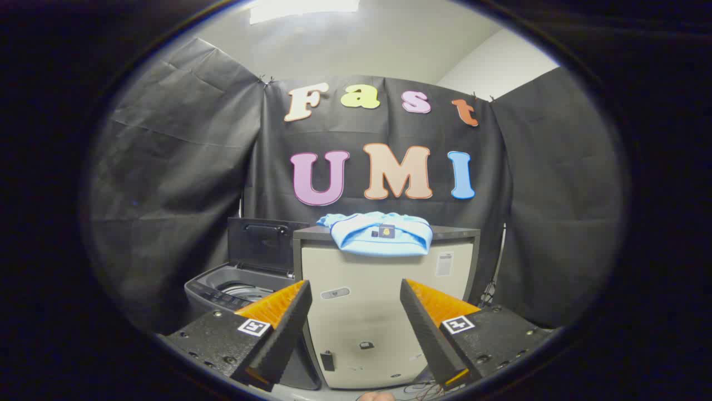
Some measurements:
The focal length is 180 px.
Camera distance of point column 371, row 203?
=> That's 33.4 inches.
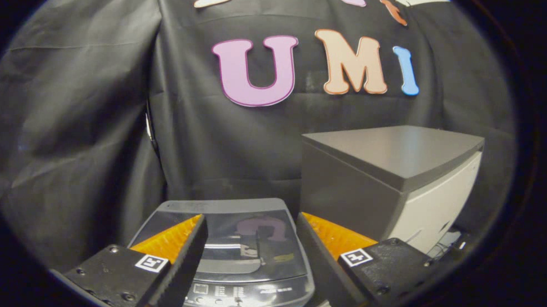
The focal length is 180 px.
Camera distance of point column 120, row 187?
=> That's 13.1 inches.
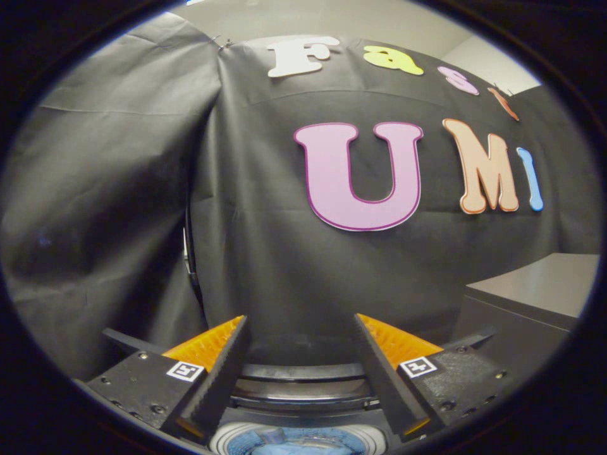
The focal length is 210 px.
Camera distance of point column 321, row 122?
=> That's 13.4 inches.
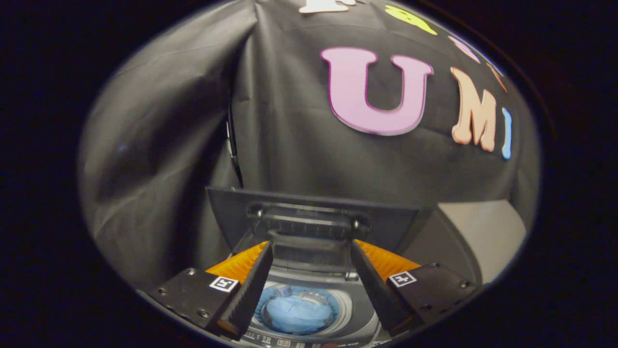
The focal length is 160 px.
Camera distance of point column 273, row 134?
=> That's 16.2 inches.
